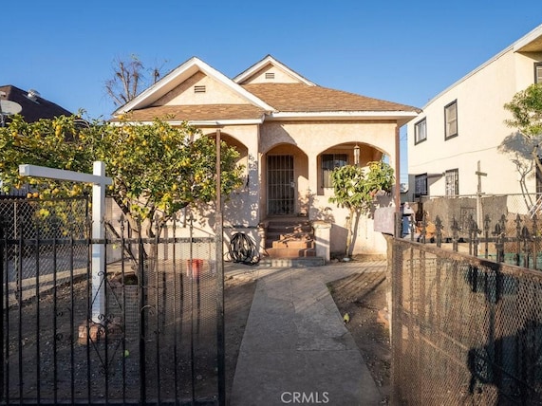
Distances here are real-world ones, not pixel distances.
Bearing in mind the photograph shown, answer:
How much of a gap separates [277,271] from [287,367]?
464 cm

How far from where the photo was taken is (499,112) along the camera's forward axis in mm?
13575

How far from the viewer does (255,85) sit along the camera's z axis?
1381 cm

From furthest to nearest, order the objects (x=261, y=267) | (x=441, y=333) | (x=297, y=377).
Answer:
(x=261, y=267) → (x=297, y=377) → (x=441, y=333)

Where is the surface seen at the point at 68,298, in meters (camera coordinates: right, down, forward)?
(-3.74, 1.76, 6.57)

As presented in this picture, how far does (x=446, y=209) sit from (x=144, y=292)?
11.5 metres

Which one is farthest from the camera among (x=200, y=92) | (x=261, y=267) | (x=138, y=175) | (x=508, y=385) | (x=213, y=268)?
(x=200, y=92)

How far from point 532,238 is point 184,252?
262 inches

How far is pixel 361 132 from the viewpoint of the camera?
10.6 m

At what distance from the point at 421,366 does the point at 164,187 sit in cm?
537

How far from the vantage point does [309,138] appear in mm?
10550

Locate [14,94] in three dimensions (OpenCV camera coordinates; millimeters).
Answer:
(-13080, -5549, 18092)

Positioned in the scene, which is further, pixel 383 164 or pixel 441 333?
pixel 383 164

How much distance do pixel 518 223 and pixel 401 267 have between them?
1047 mm

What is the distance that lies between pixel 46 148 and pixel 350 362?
5.99 metres

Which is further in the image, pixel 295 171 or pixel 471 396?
pixel 295 171

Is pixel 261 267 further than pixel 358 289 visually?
Yes

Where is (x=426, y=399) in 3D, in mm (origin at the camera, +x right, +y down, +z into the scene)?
(1188, 1504, 2740)

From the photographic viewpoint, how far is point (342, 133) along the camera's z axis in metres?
10.6

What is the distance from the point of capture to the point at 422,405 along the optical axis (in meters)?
2.79

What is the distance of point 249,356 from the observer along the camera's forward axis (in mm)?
4186

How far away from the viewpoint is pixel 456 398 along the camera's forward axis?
2428mm

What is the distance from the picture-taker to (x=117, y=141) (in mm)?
6913
